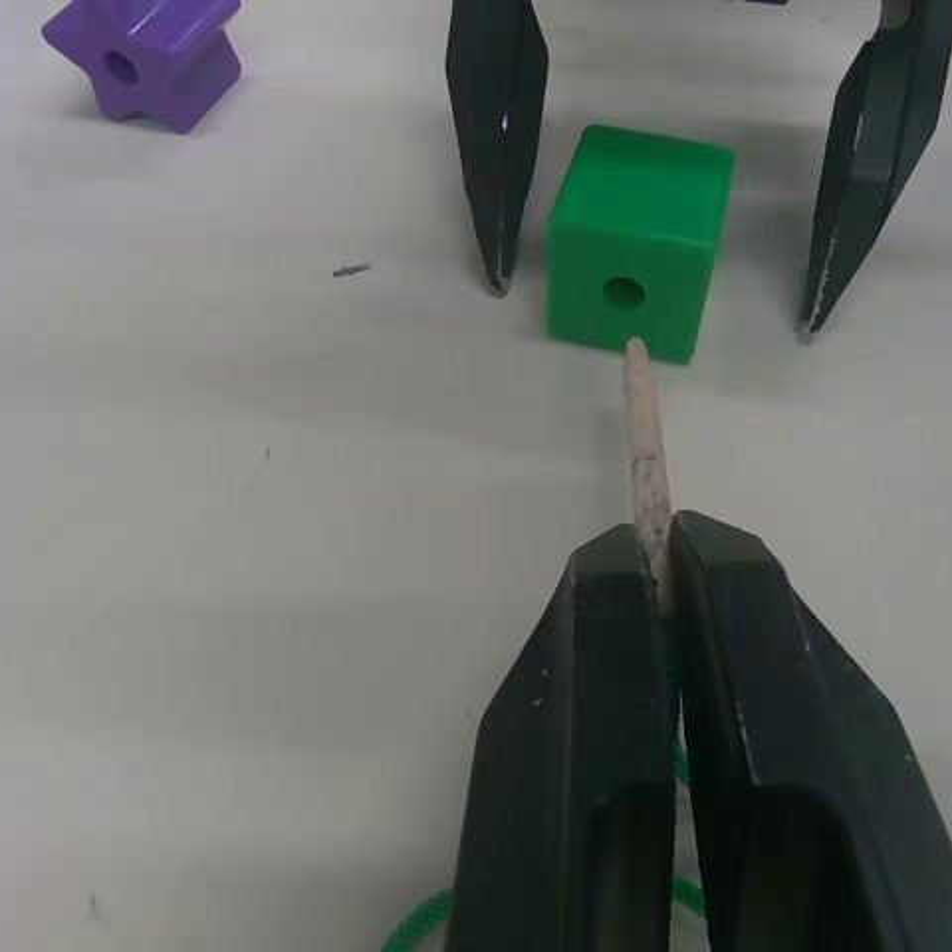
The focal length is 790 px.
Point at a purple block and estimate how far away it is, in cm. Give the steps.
Pixel: (157, 58)
Edge pixels: (78, 66), (238, 66)
Apparent span = 238 − 78 = 160 px
True span ≈ 3.5 cm
Distance = focal length × true span / apparent span = 790 × 3.5 / 160 = 17.3 cm
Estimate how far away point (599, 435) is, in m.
0.135
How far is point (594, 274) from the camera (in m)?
0.134
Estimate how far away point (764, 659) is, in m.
0.067
